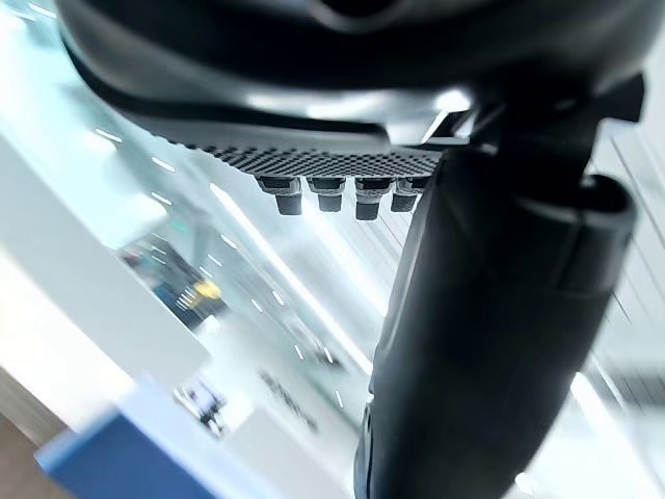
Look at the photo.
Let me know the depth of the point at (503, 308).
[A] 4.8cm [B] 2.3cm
A
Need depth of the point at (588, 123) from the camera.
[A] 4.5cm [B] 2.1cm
A
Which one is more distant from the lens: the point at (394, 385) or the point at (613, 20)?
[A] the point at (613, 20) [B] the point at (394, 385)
B
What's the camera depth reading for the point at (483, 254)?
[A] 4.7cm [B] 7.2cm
A
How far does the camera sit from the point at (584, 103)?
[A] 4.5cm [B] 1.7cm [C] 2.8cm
A
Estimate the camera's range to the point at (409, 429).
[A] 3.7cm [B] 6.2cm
B
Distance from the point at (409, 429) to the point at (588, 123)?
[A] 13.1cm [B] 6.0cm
B
